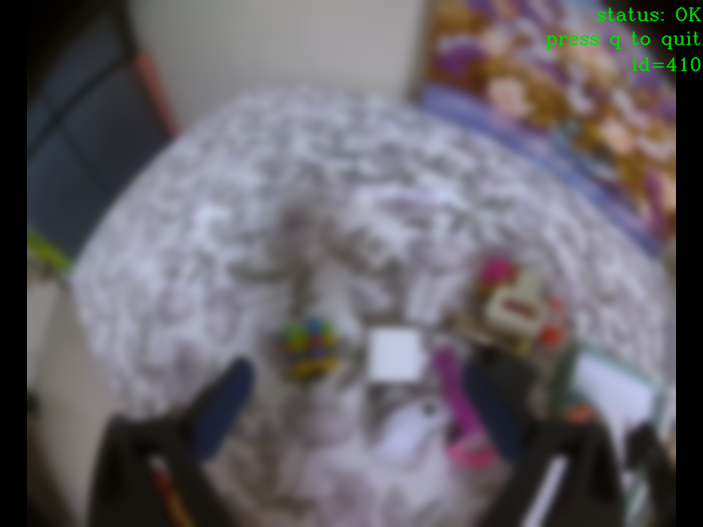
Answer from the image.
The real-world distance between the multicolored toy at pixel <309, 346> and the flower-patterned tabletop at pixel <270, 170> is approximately 26.3 centimeters.
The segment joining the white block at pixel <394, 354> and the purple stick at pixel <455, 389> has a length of 5.9 centimeters.
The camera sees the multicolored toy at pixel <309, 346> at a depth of 18.3 centimeters.
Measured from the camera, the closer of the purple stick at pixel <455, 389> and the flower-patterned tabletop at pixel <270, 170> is the purple stick.
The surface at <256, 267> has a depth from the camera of 24.8 centimeters.
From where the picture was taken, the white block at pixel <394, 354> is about 18.3 centimeters away.
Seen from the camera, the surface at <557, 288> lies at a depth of 20.9 centimeters.
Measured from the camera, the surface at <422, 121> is 35.7 centimeters away.
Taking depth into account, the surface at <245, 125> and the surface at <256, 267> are 35.5 centimeters apart.
